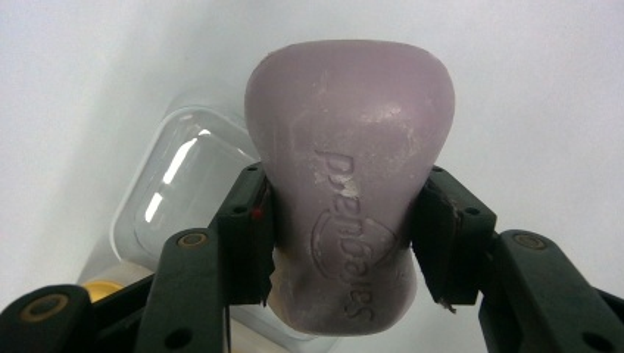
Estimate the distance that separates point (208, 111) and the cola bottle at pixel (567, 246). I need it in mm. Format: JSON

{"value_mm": null}

Point to a lilac soap bar. Format: JSON

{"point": [351, 183]}

